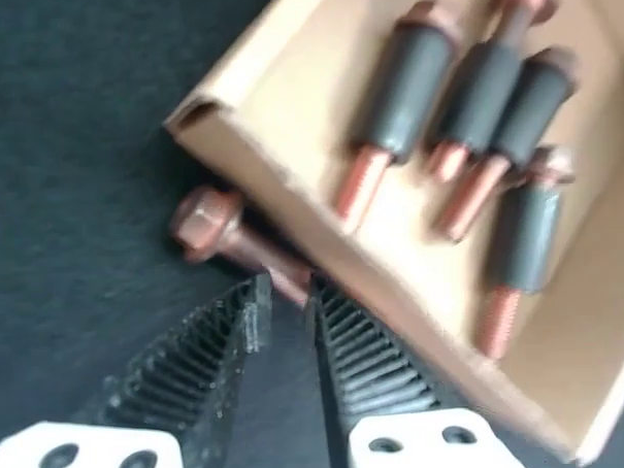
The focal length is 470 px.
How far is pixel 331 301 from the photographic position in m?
0.116

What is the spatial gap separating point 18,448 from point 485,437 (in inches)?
2.93

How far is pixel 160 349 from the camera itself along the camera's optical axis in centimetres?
9.4

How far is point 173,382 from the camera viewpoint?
86 mm

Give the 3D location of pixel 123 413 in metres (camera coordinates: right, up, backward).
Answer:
(-0.032, -0.030, -0.079)

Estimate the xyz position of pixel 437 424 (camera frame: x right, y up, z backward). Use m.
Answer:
(0.021, -0.032, -0.080)

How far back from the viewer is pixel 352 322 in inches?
4.22

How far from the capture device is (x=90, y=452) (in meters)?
0.070

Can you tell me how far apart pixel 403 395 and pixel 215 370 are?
36mm

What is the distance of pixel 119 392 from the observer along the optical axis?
3.24 inches

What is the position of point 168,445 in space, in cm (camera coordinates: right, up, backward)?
(-2.2, -3.3, -7.3)

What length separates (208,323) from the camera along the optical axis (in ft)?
0.350

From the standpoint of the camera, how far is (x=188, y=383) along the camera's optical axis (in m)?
0.088

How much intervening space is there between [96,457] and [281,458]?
0.124 metres

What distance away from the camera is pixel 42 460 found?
2.78 inches
